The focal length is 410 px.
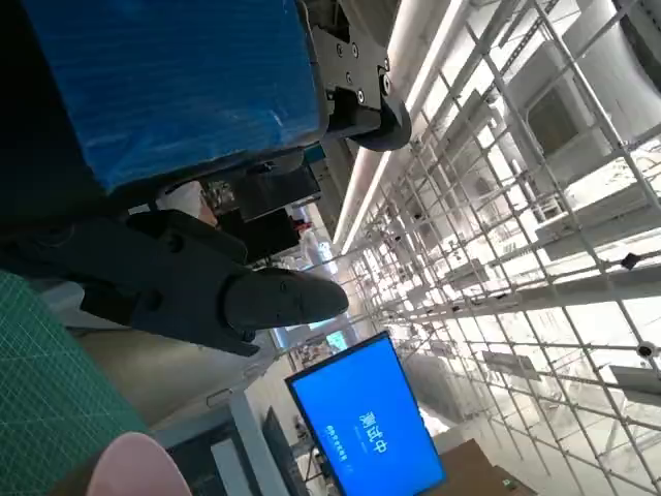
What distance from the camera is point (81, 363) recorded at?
0.47 m

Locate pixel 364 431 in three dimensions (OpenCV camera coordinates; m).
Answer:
(0.105, 0.546, 1.220)

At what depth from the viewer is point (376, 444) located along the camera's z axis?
4.002ft

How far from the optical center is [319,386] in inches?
47.90

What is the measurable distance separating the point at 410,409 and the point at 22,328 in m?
1.12

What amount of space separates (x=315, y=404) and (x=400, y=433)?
284mm

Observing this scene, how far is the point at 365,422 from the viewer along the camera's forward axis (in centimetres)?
122.7

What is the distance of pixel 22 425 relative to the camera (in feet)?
1.12

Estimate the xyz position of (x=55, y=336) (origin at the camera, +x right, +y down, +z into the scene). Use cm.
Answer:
(-30.0, 9.4, 43.9)

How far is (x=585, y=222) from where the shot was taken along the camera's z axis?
3.01 m

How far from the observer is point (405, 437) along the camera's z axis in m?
1.25

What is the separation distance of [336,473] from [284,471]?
152mm

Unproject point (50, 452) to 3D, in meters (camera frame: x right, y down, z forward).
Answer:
(-0.252, 0.182, 0.362)

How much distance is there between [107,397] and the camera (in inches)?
19.62

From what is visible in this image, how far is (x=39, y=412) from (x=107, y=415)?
12.3 centimetres

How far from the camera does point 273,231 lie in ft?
6.31

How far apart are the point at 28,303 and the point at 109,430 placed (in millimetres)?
175
